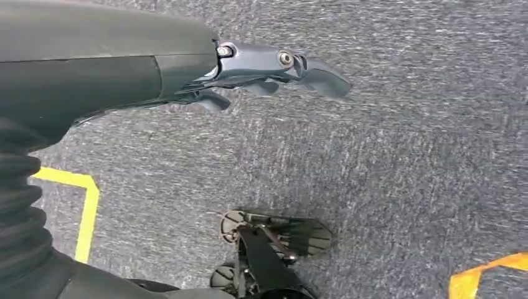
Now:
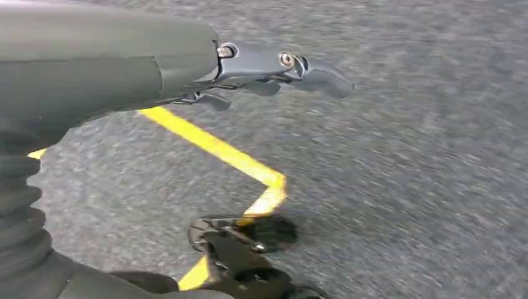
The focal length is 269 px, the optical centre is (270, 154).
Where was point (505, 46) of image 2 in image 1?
out of view
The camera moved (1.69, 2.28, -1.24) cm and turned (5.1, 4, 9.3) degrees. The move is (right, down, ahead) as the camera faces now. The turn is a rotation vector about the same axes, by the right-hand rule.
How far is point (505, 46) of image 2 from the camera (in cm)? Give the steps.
In image 1: out of view, so can't triangulate
Depth ≈ 30.7 cm
